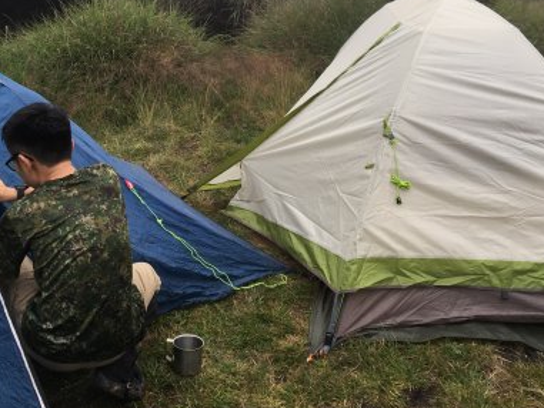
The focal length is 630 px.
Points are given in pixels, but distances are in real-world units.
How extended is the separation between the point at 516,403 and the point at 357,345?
2.27 feet

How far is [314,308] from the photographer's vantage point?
3.24 meters

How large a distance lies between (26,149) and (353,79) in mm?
2043

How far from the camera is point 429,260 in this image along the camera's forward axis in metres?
3.08

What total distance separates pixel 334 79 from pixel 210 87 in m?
2.78

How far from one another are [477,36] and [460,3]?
0.35 meters

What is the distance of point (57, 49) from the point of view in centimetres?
614

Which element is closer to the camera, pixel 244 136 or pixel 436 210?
pixel 436 210

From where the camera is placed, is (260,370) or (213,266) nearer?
(260,370)

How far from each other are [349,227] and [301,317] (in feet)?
1.73

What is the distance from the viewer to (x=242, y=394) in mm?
2693

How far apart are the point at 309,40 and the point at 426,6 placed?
324 centimetres

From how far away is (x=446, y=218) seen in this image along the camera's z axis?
316 centimetres

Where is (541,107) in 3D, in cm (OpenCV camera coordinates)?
(142, -51, 337)

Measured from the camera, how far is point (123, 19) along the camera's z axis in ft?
20.5

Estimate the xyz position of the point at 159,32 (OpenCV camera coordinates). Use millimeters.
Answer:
(-1188, -1812, 6454)

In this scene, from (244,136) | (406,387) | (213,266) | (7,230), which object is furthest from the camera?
(244,136)

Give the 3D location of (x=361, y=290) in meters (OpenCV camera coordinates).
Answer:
(0.43, 0.41, 3.05)

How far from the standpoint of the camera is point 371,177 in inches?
125

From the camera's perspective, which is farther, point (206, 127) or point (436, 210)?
point (206, 127)

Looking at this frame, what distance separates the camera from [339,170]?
334cm

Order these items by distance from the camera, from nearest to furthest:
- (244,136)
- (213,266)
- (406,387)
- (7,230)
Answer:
(7,230), (406,387), (213,266), (244,136)

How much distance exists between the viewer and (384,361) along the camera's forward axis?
2900 millimetres
